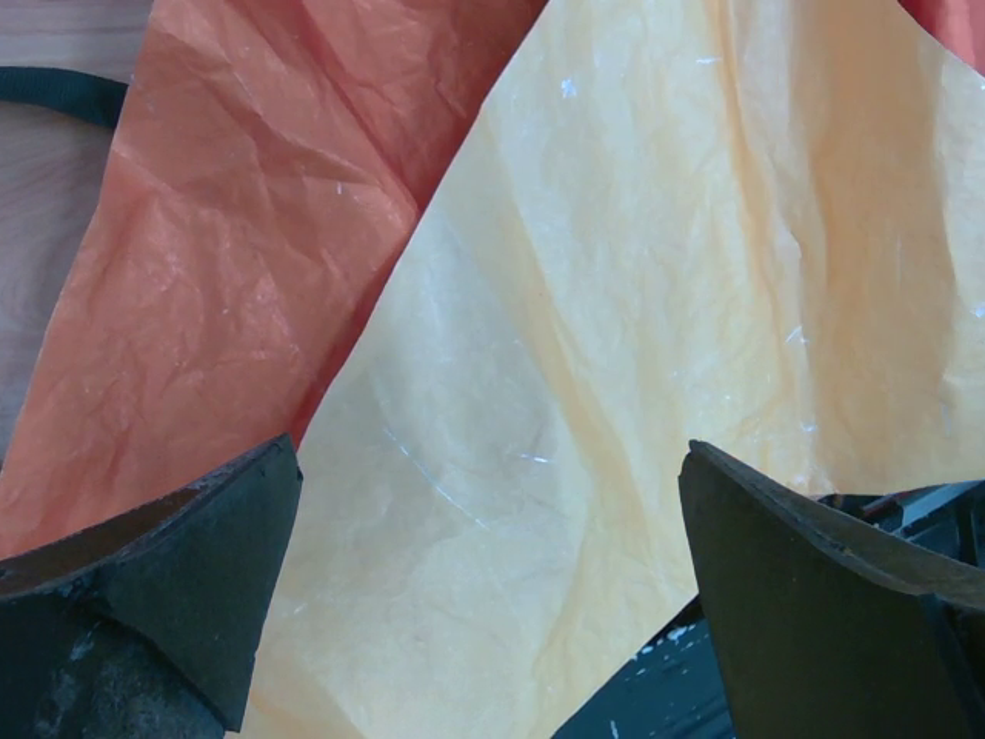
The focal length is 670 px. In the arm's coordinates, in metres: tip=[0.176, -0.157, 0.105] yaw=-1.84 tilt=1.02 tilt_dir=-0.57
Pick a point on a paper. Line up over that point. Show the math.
Paper: at (716, 262)
Spot straight below the gripper: (388, 439)
Gap right in the image ≈ 0.137 m
Gap up in the image ≈ 0.073 m
Image right, in the arm's axes = (cos(yaw), sin(yaw)) = (cos(-1.84), sin(-1.84)) = (-0.266, -0.964)
Image up, in the arm's axes = (-sin(yaw), cos(yaw)) = (0.964, -0.266)
Move = gap right · image right + gap up · image up = 0.137 · (-0.266, -0.964) + 0.073 · (0.964, -0.266) = (0.034, -0.151) m
Goal = tip + move = (0.176, -0.157) + (0.034, -0.151) = (0.210, -0.308) m
Length of the move = √(0.034² + (-0.151)²) = 0.155 m
Lined up to begin with (within 0.02 m)? 0.155 ≥ 0.02, so no
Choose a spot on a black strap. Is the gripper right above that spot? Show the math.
Black strap: at (86, 96)
Spot straight below the gripper: (388, 439)
Gap right in the image ≈ -0.091 m
Gap up in the image ≈ 0.103 m
Image right, in the arm's axes = (cos(yaw), sin(yaw)) = (cos(-1.84), sin(-1.84)) = (-0.266, -0.964)
Image up, in the arm's axes = (-sin(yaw), cos(yaw)) = (0.964, -0.266)
Move = gap right · image right + gap up · image up = -0.091 · (-0.266, -0.964) + 0.103 · (0.964, -0.266) = (0.123, 0.060) m
Goal = tip + move = (0.176, -0.157) + (0.123, 0.060) = (0.299, -0.097) m
Length of the move = √(0.123² + 0.060²) = 0.137 m
Lined up (within 0.02 m)? 0.137 ≥ 0.02, so no
